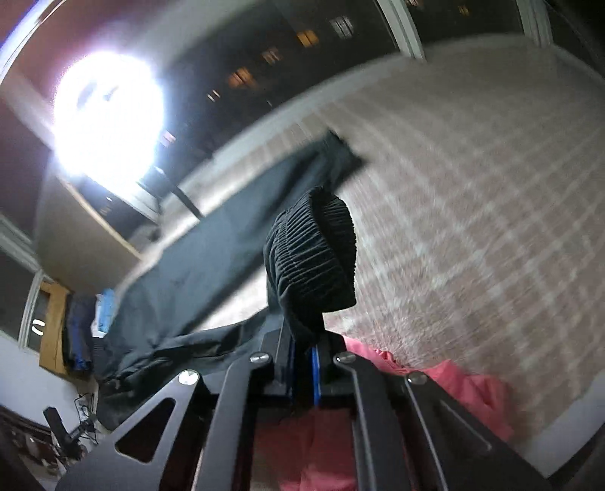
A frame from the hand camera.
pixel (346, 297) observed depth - 96 mm
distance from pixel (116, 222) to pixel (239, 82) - 571 mm
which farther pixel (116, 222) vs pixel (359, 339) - Pixel (116, 222)
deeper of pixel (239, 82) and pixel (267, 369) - Pixel (239, 82)
